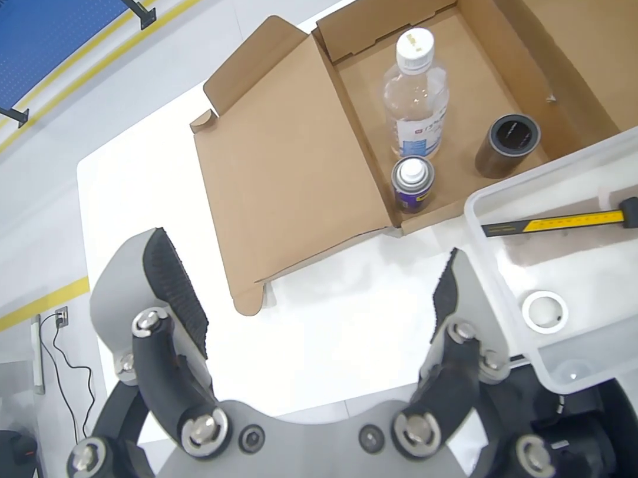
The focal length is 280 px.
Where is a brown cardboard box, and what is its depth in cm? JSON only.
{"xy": [298, 159], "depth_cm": 39.7}
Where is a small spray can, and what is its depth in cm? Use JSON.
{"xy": [413, 173], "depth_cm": 28.2}
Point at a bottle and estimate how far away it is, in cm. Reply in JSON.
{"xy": [416, 92], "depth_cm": 25.6}
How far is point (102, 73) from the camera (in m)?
1.921
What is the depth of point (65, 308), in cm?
164.5
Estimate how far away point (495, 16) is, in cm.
33.0
